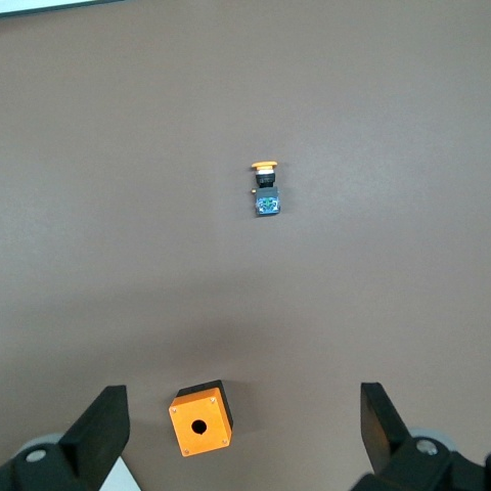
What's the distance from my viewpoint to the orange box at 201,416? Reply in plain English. Close to 56.4 centimeters.
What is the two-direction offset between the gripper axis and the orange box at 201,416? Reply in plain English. Move the gripper 8.5 centimeters to the left and 22.8 centimeters down.
